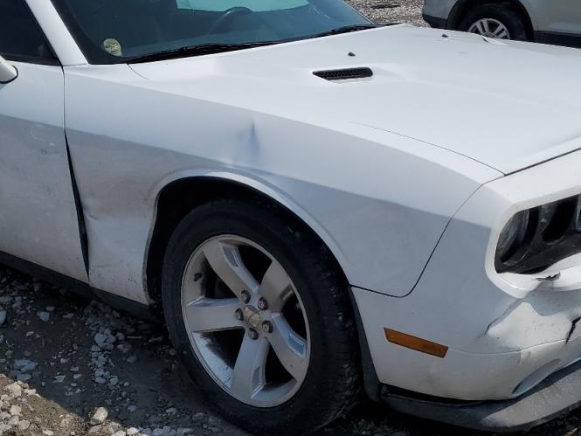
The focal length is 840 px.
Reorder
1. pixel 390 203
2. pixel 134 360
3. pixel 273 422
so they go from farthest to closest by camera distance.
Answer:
pixel 134 360 > pixel 273 422 > pixel 390 203

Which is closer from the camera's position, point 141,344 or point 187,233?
point 187,233

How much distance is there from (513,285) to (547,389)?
461 millimetres

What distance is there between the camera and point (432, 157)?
2.17m

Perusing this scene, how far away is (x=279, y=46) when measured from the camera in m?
3.20

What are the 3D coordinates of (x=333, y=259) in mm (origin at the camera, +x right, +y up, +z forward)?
(118, -116, 2377)

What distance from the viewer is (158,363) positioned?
320cm

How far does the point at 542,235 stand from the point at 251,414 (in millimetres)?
1059

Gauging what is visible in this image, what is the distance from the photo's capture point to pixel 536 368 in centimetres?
228

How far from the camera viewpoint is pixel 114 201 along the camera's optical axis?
282cm

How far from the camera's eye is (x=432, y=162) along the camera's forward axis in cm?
215

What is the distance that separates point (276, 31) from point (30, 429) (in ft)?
5.83

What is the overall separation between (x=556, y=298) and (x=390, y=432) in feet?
2.77

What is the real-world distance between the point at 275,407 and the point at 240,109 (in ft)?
3.02

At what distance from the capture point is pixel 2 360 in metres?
3.24

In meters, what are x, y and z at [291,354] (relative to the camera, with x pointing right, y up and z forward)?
(0.00, -0.41, 2.54)

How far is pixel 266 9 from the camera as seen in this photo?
348 centimetres

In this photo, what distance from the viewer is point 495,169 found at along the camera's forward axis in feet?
7.00

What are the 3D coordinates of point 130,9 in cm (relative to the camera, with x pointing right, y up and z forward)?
(-62, 81, 316)

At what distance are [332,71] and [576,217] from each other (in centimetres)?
95

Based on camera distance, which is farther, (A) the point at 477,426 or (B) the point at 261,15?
(B) the point at 261,15

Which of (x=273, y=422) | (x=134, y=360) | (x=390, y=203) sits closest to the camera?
(x=390, y=203)

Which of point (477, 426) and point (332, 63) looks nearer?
point (477, 426)
